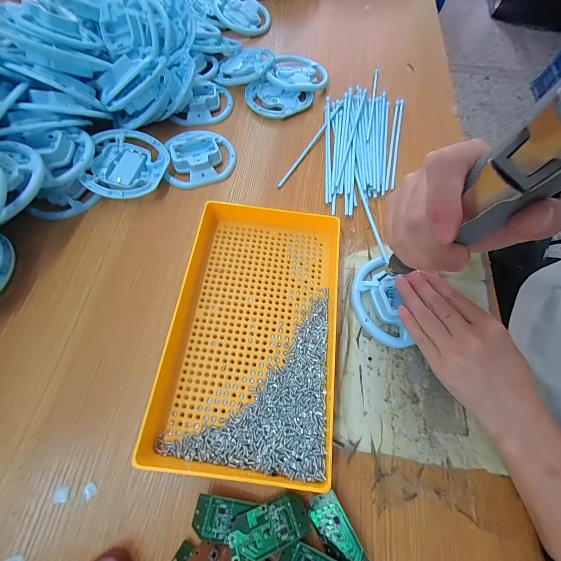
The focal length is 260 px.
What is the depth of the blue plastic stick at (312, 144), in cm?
37.3
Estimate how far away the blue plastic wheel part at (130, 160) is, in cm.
32.6
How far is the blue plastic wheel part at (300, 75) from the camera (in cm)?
41.6
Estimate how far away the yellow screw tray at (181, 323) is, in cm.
25.2
